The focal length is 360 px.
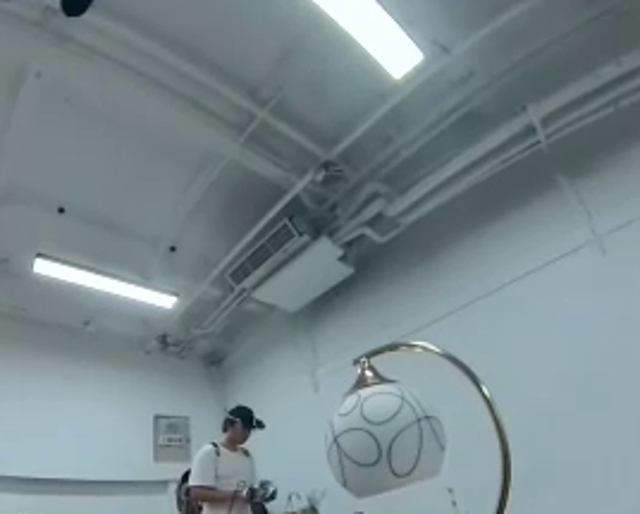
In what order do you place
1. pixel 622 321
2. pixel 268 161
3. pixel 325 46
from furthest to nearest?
1. pixel 268 161
2. pixel 325 46
3. pixel 622 321

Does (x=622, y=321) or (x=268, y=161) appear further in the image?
(x=268, y=161)

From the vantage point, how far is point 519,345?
1914 millimetres

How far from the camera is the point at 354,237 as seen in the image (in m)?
2.79

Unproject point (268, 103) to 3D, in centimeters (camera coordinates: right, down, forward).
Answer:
(-31.9, -94.3, 227.7)

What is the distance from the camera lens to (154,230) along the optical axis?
3.12 metres

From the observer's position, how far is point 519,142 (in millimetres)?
2002

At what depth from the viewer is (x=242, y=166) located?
279.5cm

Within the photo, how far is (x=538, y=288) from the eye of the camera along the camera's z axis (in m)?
1.97

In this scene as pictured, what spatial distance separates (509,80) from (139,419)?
4.30m

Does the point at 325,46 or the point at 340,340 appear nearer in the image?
the point at 325,46

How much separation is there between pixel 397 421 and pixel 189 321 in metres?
3.94

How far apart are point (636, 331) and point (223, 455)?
2.54 meters

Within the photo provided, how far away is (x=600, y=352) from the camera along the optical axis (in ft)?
5.09

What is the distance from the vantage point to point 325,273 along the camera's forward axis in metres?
2.96

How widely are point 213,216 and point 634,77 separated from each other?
3059 millimetres

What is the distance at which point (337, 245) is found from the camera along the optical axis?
2.74m

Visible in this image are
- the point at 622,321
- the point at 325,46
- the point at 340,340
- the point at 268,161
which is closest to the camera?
the point at 622,321

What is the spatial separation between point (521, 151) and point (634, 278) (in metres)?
0.98

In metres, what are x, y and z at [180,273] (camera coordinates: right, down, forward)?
(-1.375, 0.123, 3.546)

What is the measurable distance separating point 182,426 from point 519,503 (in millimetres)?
3479

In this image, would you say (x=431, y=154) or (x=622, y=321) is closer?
(x=622, y=321)

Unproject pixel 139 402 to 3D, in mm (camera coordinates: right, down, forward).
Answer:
(-1962, 1429, 3447)
